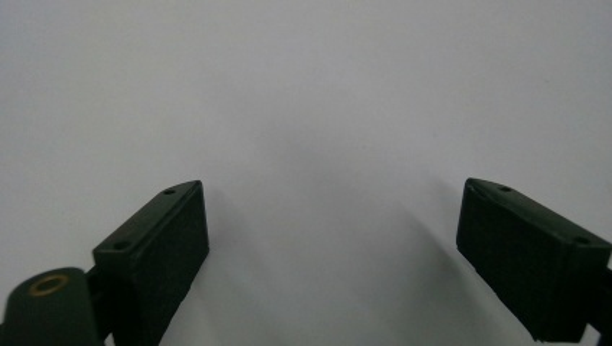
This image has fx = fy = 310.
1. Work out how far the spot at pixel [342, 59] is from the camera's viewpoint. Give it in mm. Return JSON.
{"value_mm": 143}
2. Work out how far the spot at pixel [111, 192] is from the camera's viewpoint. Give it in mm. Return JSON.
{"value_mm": 108}
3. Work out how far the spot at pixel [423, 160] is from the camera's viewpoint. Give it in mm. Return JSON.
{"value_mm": 125}
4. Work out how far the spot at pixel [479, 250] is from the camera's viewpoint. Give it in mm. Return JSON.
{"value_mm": 83}
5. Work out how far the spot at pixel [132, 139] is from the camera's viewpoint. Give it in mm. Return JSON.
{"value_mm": 116}
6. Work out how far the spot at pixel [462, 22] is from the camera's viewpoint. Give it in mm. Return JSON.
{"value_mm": 164}
